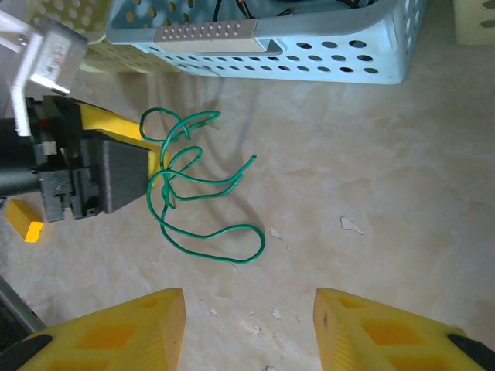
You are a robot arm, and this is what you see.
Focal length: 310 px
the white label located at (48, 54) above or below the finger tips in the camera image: above
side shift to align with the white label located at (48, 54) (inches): left 4.9
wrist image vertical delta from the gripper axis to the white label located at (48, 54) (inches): up 2.6
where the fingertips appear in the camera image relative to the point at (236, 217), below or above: below
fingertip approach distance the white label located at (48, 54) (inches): 5.5
